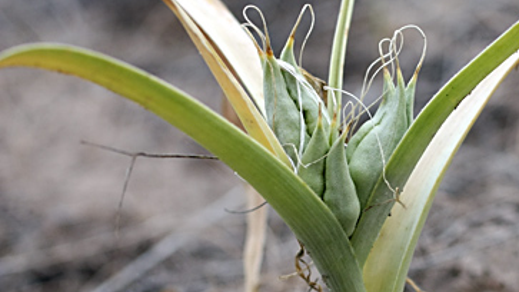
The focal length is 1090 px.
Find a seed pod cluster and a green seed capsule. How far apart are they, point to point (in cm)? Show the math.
Seed pod cluster: pixel (330, 139), depth ≈ 19.4 cm
Green seed capsule: pixel (381, 138), depth ≈ 19.4 cm
Difference across the image ≈ 0.9 cm
Depth difference = 19.4 - 19.4 = 0.0 cm
Total distance = √(difference across the image² + depth difference²) = √(0.9² + 0.0²) = 0.9 cm
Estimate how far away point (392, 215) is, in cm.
20.1
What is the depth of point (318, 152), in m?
0.189
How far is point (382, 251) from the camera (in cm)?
20.1
